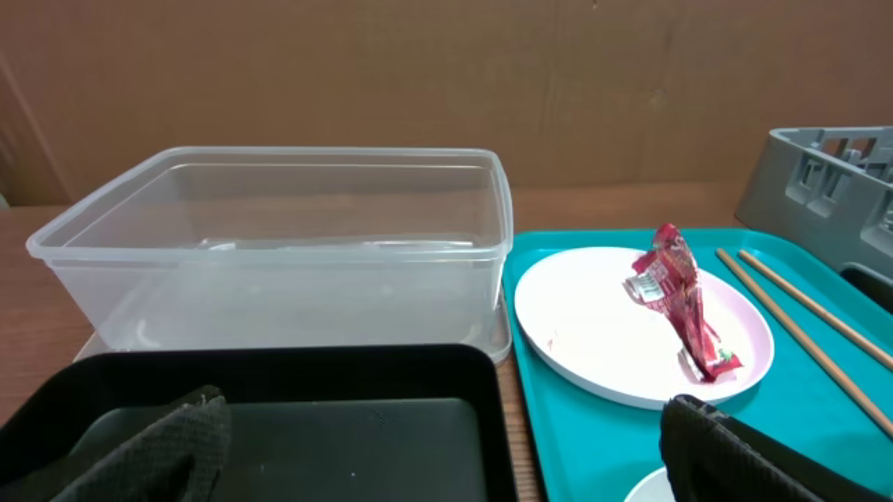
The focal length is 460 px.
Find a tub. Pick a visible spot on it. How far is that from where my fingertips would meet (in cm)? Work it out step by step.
Where the fingertips would meet: pixel (444, 413), depth ~ 9.5 cm
Tub: pixel (281, 239), depth ~ 47.1 cm
Forward = object depth - fingertip depth = 47.1 - 9.5 = 37.6 cm
Right of the fingertips ~ -17.3 cm
Down from the fingertips ~ -4.8 cm
Distance = sqrt(forward**2 + right**2 + down**2) = sqrt(37.6**2 + (-17.3)**2 + (-4.8)**2) = 41.7 cm
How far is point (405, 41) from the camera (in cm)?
52.3
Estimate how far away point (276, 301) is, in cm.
29.9
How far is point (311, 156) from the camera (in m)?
0.429
